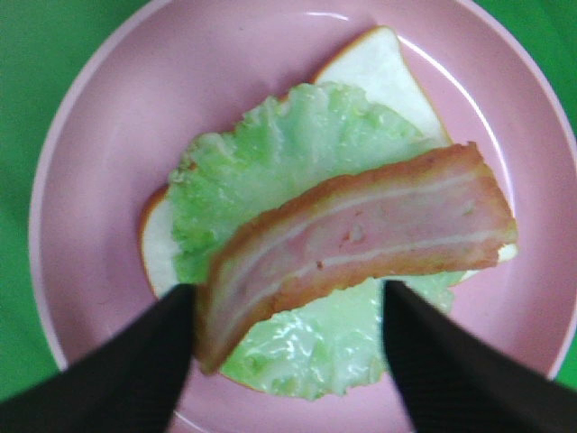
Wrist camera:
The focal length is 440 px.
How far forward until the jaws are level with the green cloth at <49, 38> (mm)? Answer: 81 mm
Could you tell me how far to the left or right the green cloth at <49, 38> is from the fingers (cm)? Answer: left 8.9 cm
